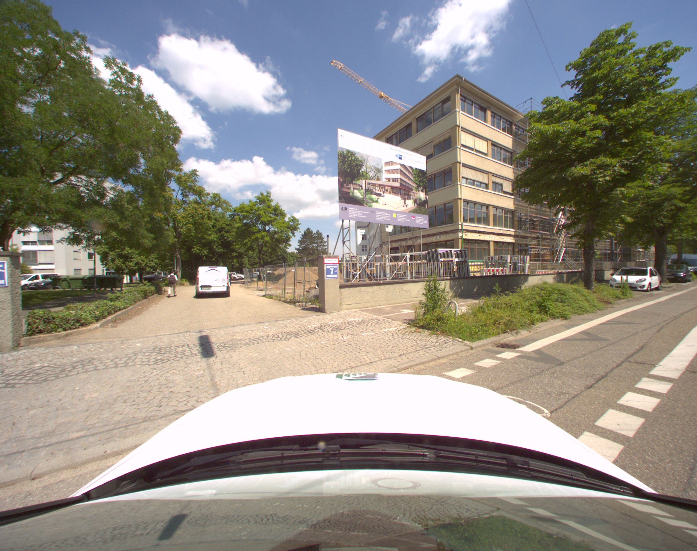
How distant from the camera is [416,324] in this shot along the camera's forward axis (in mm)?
7136

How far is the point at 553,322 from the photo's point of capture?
294 inches

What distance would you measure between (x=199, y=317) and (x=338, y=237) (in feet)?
19.6

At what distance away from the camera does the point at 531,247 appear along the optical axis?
34954 millimetres

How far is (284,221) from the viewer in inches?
1367

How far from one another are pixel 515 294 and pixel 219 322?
9.87 metres

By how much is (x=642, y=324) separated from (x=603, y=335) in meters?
1.94

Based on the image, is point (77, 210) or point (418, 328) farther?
point (77, 210)

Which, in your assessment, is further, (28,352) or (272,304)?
(272,304)

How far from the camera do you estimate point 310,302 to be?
36.4 ft

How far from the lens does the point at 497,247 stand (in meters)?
31.6

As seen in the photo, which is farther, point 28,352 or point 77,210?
point 77,210

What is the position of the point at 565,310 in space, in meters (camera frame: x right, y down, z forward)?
(6.67, 1.14, 8.22)

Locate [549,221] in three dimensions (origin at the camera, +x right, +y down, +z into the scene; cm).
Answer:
(2876, -766, 3829)

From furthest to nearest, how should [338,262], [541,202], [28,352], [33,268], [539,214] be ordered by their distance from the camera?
[33,268] → [539,214] → [541,202] → [338,262] → [28,352]

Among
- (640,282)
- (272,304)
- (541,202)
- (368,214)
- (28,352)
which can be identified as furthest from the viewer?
(640,282)

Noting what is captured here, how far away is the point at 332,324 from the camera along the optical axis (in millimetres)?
7110

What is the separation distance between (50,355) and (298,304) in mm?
6763

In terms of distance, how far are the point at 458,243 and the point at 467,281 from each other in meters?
16.3

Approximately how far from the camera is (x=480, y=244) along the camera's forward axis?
115 ft

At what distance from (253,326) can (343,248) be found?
4893 mm

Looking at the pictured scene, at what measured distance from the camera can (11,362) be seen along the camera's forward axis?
15.0 ft

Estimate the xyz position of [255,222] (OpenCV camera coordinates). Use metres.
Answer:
(-14.29, -7.48, 38.19)
